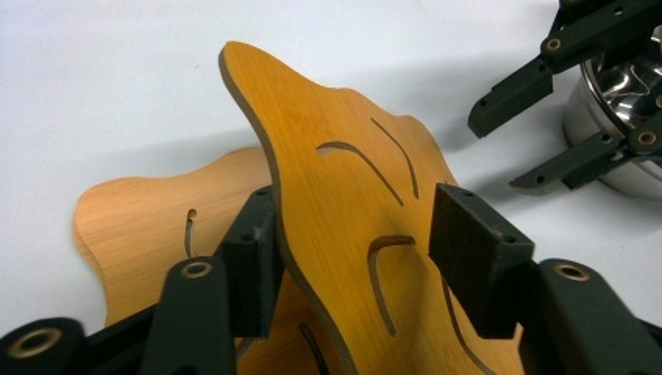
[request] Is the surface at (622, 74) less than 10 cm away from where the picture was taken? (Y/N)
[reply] N
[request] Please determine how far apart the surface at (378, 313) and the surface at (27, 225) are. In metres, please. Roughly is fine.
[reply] 0.14 m
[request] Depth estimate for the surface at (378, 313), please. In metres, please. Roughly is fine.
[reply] 0.09 m
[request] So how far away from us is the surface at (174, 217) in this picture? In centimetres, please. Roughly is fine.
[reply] 14 cm
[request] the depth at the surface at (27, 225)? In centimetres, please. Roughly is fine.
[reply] 13 cm
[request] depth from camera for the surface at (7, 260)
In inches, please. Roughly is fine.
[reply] 5 in
